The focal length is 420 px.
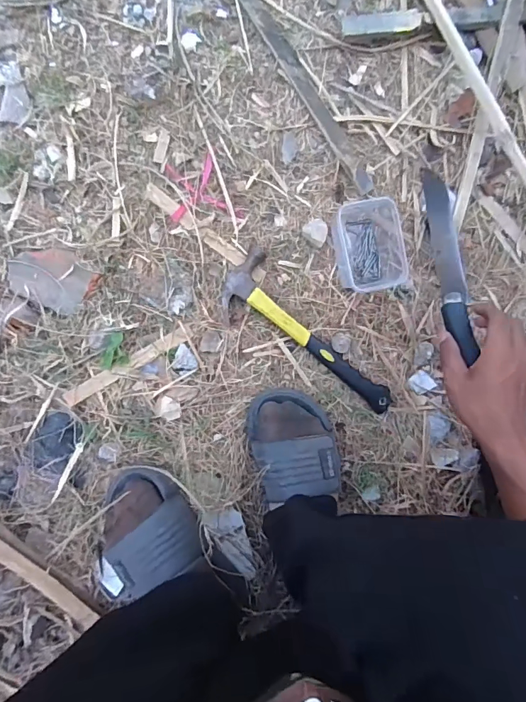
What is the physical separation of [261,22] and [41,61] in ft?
0.87

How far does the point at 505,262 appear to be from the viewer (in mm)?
574

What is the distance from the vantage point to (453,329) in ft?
1.60

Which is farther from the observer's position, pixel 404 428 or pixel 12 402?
pixel 404 428

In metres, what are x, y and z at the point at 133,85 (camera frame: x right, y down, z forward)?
(-0.154, -0.316, 0.498)

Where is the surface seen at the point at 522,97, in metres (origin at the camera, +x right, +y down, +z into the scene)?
(0.343, -0.335, 0.554)

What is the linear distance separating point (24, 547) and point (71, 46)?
2.001ft

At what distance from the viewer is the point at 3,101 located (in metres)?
0.49

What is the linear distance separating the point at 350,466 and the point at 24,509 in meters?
0.42

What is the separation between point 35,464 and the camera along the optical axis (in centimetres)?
51.4

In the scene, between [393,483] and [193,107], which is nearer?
[193,107]

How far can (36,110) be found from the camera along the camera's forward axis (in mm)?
488

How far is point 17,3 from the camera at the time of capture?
489mm

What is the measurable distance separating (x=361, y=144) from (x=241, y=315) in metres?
0.27

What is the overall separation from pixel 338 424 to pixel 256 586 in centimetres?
23.3

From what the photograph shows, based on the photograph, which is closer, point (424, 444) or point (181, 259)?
point (181, 259)

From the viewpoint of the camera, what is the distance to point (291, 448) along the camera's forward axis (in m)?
0.52

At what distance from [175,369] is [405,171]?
0.39 metres

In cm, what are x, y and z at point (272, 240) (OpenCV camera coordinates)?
(1.2, -13.7, 52.2)

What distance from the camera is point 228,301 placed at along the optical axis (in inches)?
19.96

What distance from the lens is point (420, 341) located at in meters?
0.57
